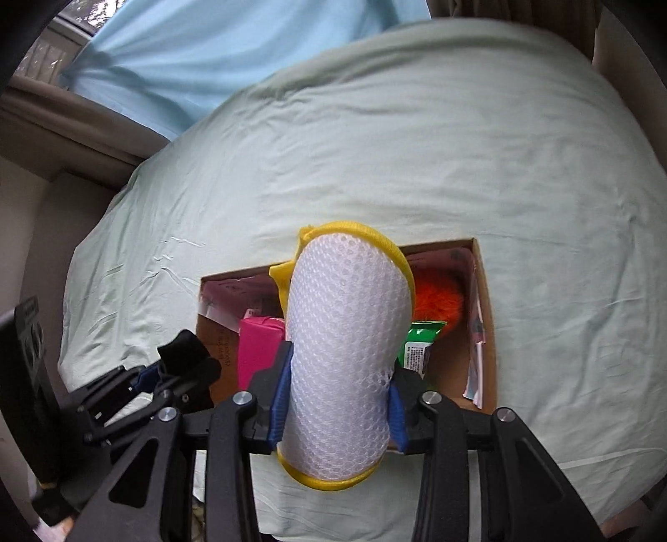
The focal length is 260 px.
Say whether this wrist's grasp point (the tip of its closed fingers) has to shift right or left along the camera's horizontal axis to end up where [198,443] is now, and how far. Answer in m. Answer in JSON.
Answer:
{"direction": "left", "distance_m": 0.046}

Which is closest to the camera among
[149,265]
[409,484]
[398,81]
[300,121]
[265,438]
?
[265,438]

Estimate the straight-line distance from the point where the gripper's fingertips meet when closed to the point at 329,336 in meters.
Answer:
0.04

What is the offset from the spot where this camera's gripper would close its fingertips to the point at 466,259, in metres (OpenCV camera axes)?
(0.113, -0.058, 0.069)

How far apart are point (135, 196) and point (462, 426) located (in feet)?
3.54

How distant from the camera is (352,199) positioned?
0.33 meters

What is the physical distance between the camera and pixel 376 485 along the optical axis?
9.48 inches

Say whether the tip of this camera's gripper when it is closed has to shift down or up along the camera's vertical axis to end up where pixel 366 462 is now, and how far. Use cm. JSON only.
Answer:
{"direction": "down", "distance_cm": 3.4}

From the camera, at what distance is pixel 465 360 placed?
0.780ft

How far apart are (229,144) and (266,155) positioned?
153mm

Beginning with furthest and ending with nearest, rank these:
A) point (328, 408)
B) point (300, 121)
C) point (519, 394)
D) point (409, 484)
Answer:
1. point (300, 121)
2. point (409, 484)
3. point (519, 394)
4. point (328, 408)

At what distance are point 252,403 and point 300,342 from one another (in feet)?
0.10

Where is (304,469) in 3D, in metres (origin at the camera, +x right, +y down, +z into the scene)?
(-0.012, 0.075, 0.084)

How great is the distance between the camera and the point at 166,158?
2.177 feet

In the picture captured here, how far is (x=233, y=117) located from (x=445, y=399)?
2.340 feet

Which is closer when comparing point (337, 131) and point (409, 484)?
point (409, 484)

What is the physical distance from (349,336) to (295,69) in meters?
0.61

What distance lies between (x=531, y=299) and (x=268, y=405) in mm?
279

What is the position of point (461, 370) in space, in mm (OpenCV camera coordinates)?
(136, 91, 237)

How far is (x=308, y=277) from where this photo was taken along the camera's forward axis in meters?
0.10

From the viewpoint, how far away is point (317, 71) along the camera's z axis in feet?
1.33

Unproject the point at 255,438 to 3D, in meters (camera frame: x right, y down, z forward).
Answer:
(-0.023, 0.046, 0.065)

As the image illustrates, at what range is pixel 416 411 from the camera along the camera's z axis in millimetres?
75

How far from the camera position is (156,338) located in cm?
46.5

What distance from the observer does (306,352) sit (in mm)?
95

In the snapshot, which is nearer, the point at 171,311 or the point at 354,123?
the point at 354,123

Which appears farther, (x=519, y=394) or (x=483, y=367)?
(x=519, y=394)
